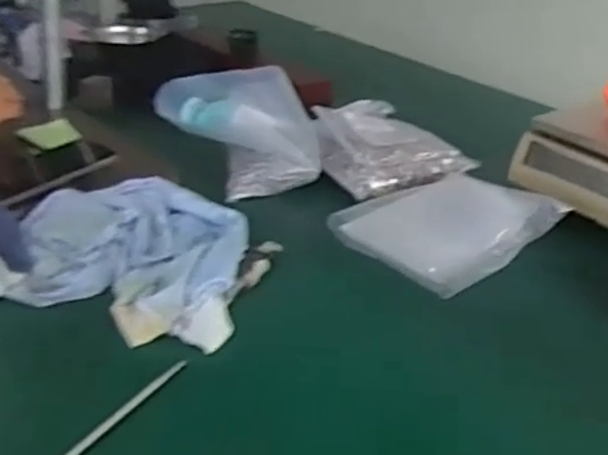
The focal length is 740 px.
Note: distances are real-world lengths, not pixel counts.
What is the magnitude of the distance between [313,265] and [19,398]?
11.79 inches

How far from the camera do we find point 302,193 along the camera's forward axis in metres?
0.976

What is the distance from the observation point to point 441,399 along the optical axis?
62.2cm

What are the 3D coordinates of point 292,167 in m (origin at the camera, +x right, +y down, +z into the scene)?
(-0.012, -0.076, 0.952)

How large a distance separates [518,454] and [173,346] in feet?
1.057

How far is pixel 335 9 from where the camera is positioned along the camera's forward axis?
1.934 m

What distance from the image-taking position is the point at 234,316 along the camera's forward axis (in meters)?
0.720

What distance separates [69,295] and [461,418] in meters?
0.383

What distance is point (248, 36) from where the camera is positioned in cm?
135.1

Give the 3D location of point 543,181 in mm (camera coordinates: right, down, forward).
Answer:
(317, -62, 948)

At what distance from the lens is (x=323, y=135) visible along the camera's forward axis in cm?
99.2

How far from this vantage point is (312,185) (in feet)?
3.245

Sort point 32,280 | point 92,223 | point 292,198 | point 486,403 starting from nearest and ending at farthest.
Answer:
point 486,403 → point 32,280 → point 92,223 → point 292,198

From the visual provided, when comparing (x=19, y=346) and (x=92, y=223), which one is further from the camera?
(x=92, y=223)

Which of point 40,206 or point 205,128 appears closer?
point 40,206

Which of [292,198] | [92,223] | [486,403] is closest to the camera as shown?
[486,403]

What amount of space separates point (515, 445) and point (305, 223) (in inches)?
15.47

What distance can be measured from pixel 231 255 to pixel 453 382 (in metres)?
0.263

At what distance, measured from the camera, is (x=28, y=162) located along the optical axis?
1.083 meters

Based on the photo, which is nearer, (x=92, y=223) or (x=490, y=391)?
(x=490, y=391)

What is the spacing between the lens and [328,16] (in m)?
1.932

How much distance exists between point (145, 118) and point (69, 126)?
101 mm

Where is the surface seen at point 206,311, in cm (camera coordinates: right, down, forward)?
(-8.7, 7.6, 70.2)
